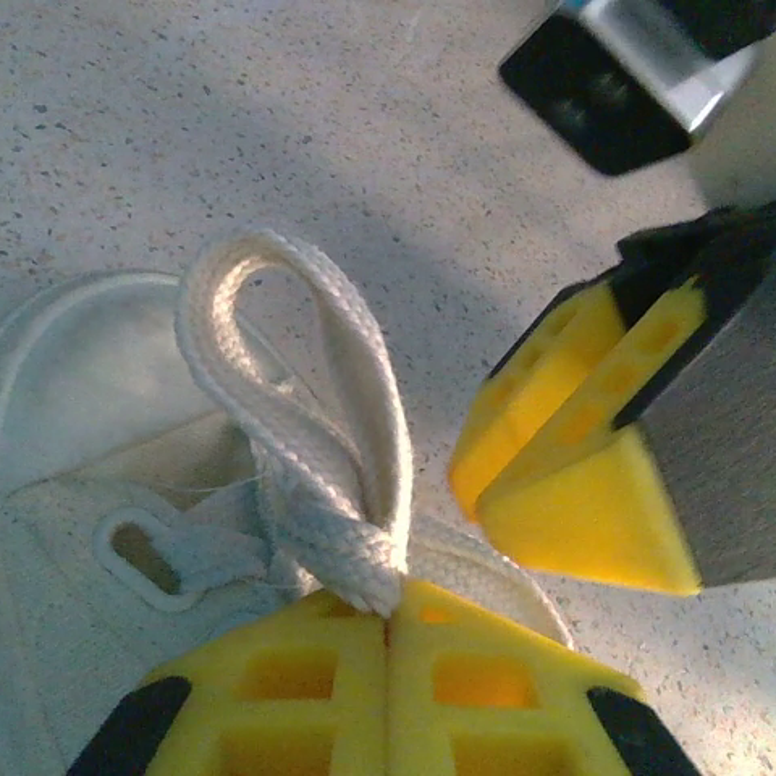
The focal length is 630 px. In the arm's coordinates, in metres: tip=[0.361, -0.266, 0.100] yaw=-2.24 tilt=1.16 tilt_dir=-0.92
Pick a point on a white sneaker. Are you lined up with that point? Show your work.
White sneaker: at (139, 485)
Going straight down, the gripper lands at: (214, 702)
Offset right in the image ~ -0.035 m
Offset up in the image ~ 0.028 m
Image right, in the arm's axes = (cos(yaw), sin(yaw)) = (cos(-2.24), sin(-2.24)) = (-0.620, -0.784)
Image up, in the arm's axes = (-sin(yaw), cos(yaw)) = (0.784, -0.620)
Move = offset right * image right + offset up * image up = -0.035 * (-0.620, -0.784) + 0.028 * (0.784, -0.620) = (0.044, 0.010) m
Goal = tip + move = (0.361, -0.266) + (0.044, 0.010) = (0.405, -0.256) m
Length of the move = sqrt(0.044**2 + 0.010**2) = 0.045 m
Lined up (within 0.02 m)? 0.045 >= 0.02, so no
